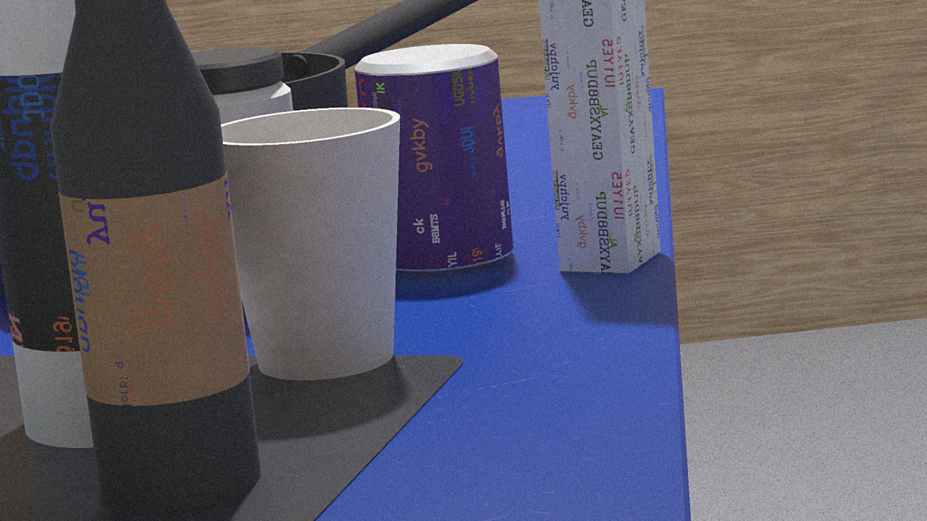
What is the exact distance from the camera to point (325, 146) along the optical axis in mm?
831

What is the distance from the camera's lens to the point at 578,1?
0.976 meters

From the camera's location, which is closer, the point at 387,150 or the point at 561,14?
the point at 387,150

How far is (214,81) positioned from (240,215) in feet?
0.433

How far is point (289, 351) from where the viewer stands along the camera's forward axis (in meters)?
0.864

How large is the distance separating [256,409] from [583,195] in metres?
0.242

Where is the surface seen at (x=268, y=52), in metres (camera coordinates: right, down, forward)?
(-0.096, -0.102, 0.987)

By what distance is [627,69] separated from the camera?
3.249 ft

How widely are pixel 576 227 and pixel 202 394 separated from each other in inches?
13.09

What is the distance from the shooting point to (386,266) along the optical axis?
869 mm

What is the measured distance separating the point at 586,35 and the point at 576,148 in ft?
0.186

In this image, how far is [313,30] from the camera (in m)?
3.456

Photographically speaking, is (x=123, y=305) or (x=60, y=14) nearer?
(x=123, y=305)

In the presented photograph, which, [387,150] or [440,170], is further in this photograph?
[440,170]

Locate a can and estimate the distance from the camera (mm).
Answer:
[445,155], 1012 mm

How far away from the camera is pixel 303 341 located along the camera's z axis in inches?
33.85

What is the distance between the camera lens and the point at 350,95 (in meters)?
3.487

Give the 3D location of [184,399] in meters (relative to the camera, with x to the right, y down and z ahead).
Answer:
(-0.099, 0.049, 0.713)
